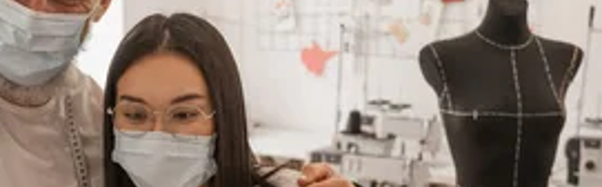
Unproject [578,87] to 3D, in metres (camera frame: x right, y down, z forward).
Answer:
(1.28, -0.03, 4.39)

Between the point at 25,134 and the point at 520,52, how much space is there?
1.90 m

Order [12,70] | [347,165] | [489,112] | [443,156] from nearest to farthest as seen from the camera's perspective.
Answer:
1. [12,70]
2. [489,112]
3. [347,165]
4. [443,156]

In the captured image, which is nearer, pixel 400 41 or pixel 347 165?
pixel 347 165

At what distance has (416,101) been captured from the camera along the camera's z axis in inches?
189

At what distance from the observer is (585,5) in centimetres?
433

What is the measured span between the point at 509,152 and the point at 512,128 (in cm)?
7

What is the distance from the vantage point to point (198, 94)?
1336mm

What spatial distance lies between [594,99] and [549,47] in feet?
5.19

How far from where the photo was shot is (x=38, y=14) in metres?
1.19

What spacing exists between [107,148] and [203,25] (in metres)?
0.23

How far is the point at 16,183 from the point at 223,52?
349 millimetres

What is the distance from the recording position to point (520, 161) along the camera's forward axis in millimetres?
2721

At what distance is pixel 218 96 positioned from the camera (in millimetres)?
1347

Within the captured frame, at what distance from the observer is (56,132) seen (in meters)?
1.31

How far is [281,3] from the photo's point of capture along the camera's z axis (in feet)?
17.0

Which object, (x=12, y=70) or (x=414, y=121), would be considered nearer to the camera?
(x=12, y=70)

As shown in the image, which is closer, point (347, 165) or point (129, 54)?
point (129, 54)

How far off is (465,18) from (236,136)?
135 inches

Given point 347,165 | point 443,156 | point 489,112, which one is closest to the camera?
point 489,112

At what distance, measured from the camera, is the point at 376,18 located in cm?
488

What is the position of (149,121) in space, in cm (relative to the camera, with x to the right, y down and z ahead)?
(-22, 4, 133)

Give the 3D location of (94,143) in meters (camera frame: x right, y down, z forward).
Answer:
(-0.31, 0.07, 1.37)
